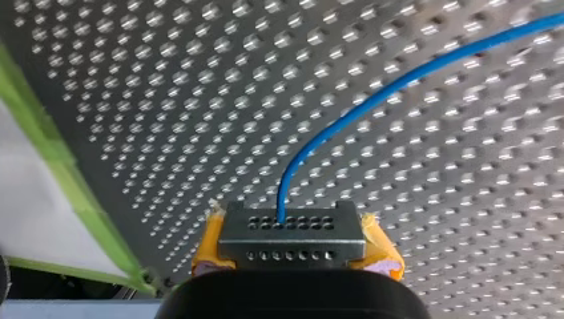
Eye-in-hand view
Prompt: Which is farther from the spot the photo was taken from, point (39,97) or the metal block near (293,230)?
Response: point (39,97)

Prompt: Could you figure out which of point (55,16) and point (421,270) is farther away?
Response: point (421,270)

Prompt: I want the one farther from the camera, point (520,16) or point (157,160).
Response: point (157,160)

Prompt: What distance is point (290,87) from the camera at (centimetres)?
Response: 24.9

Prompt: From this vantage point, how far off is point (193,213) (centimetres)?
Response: 36.8

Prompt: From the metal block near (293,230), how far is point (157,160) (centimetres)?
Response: 24.5

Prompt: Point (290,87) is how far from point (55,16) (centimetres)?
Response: 16.6

